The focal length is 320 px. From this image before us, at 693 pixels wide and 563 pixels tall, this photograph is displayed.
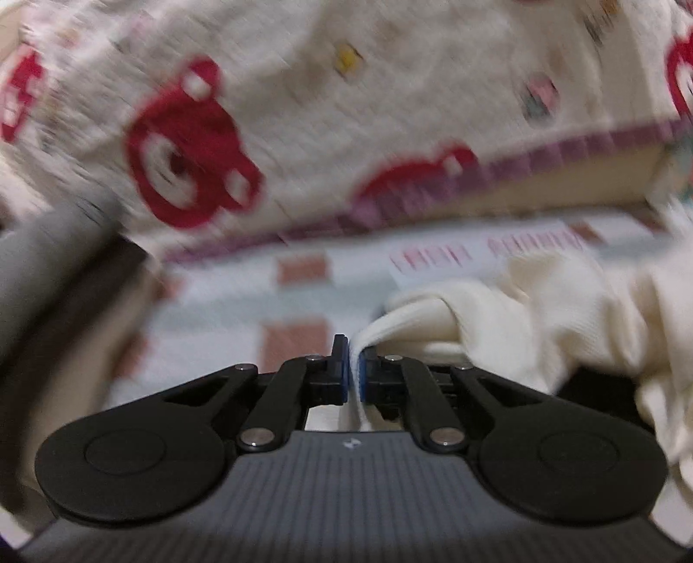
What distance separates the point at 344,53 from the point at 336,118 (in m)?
0.093

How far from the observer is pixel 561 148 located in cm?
40.1

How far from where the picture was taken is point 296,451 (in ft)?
0.204

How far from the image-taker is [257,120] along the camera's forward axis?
37.6 cm

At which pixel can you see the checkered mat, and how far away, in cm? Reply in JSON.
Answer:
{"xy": [299, 303], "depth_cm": 39.0}

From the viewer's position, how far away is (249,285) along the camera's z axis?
0.434 m

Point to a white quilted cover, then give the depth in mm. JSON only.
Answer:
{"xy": [302, 108], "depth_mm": 373}

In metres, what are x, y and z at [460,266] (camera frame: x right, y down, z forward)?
(0.149, -0.028, 0.429)

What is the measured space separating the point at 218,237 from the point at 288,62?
0.273m

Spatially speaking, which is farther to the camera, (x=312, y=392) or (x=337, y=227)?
(x=337, y=227)

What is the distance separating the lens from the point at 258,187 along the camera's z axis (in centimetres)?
42.5

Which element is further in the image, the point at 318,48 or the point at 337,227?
the point at 337,227

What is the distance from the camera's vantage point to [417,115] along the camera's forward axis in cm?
38.5

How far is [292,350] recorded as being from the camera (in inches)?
12.53

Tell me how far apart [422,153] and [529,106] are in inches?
7.51

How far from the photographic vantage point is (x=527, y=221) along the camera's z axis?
1.532 ft

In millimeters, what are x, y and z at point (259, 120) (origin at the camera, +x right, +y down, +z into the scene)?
(-123, -221, 376)

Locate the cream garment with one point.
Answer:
(519, 315)

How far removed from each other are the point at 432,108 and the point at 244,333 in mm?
373
